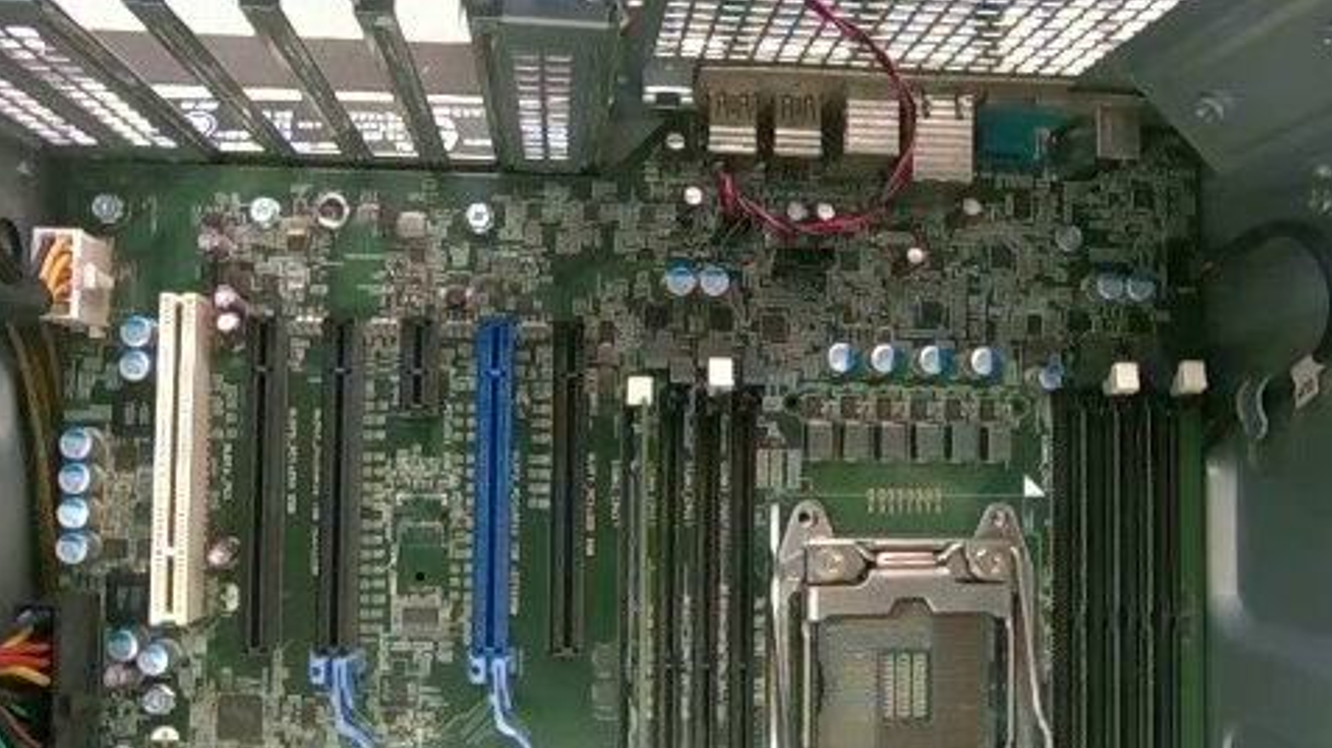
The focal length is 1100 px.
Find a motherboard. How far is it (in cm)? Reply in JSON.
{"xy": [501, 503], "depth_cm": 29.5}
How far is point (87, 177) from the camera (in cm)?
29.9
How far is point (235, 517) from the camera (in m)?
0.297
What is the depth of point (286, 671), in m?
0.297
